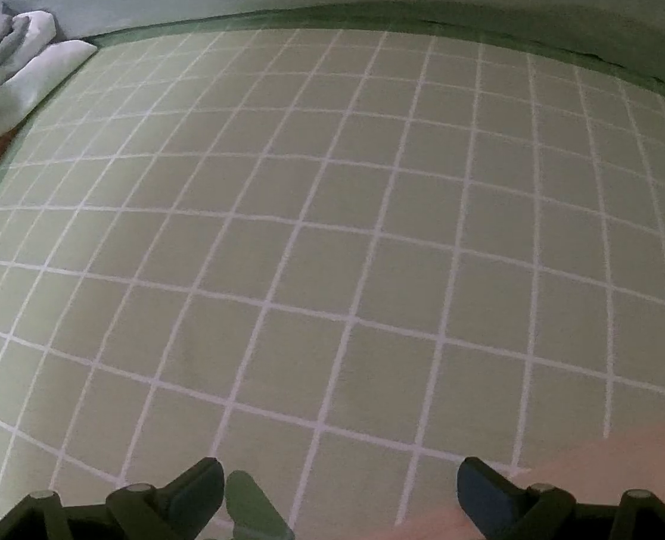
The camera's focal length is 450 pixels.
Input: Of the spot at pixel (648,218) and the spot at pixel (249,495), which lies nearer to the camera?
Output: spot at pixel (249,495)
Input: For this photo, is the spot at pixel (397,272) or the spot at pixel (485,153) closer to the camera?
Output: spot at pixel (397,272)
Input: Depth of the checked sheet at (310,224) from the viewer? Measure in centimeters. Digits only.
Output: 21.8
